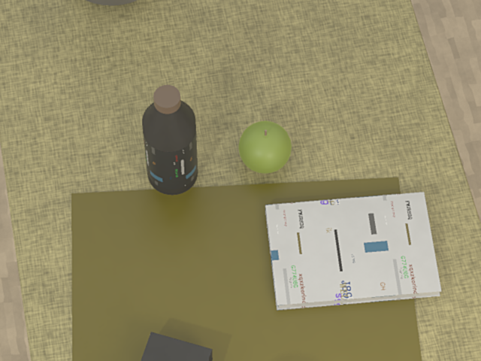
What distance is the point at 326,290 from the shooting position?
165.3 cm

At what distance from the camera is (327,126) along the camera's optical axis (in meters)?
1.776

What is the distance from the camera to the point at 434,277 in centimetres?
166.2

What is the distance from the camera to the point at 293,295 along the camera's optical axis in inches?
64.96

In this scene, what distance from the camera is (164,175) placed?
168.6cm

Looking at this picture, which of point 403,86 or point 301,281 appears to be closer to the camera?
point 301,281

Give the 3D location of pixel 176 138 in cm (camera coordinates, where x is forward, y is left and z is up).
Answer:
(161.6, 7.2, 4.8)

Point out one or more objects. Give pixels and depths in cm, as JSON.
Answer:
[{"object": "bottle", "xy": [170, 142], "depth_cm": 161.8}]

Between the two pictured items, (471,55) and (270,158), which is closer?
(270,158)

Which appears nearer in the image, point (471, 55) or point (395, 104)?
point (395, 104)

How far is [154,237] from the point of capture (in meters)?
1.700

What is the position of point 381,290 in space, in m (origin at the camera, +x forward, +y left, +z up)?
(1.654, -0.163, -0.127)

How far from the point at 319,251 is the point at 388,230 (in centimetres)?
8.6

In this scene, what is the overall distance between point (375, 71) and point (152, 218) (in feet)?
1.136

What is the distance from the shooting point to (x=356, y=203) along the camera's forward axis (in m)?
1.708

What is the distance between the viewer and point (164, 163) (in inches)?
65.33

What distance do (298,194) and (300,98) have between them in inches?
5.41

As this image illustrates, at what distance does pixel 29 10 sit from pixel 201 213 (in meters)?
0.372
